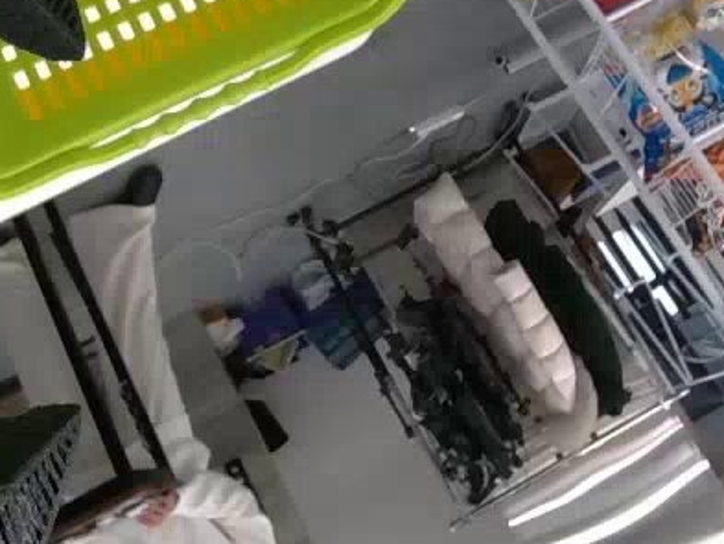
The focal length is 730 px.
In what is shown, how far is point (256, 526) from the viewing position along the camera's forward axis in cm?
207.6

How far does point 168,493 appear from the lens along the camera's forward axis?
1.847 m

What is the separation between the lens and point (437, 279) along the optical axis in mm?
3521

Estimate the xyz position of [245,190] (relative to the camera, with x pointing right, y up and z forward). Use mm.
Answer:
(-460, 323, 2866)

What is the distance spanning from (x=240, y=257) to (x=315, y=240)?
37.4 centimetres

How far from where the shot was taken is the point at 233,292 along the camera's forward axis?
3.868m

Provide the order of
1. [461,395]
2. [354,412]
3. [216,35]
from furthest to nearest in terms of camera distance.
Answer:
[354,412] > [461,395] > [216,35]

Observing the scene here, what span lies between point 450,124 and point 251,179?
3.309 feet

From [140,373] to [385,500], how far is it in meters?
3.204

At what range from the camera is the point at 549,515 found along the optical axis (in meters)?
3.544

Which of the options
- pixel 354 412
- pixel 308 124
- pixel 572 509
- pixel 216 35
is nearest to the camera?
pixel 216 35

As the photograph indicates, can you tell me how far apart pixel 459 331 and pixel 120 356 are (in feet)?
5.549

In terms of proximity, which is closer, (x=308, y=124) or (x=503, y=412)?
(x=308, y=124)

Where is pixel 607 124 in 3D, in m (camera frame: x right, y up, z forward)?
(0.520, 0.313, 1.514)

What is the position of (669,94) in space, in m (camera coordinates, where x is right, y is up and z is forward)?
(0.615, 0.354, 1.420)

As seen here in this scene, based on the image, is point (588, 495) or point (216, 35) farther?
point (588, 495)

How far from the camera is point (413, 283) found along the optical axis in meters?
3.136

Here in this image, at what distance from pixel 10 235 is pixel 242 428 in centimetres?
182.4

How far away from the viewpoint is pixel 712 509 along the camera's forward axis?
353.8 centimetres

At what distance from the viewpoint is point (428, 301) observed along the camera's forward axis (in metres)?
3.073

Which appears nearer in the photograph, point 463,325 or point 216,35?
point 216,35

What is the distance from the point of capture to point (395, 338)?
338.5cm

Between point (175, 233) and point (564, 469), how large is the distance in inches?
84.74
